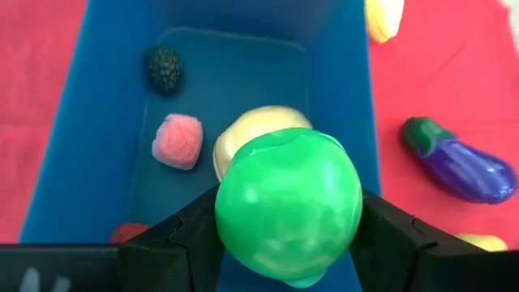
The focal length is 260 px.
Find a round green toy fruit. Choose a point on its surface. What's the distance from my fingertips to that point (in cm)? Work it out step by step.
Where the fingertips would meet: pixel (286, 194), depth ≈ 11.0 cm
Round green toy fruit: pixel (289, 206), depth ≈ 7.1 cm
Forward = object depth - fingertip depth = 7.1 - 11.0 = -3.9 cm
Right of the fingertips ≈ -0.3 cm
Down from the fingertips ≈ -0.4 cm
Distance = sqrt(forward^2 + right^2 + down^2) = sqrt((-3.9)^2 + (-0.3)^2 + (-0.4)^2) = 3.9 cm
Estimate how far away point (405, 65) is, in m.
0.208
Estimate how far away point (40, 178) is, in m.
0.084
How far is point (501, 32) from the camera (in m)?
0.235
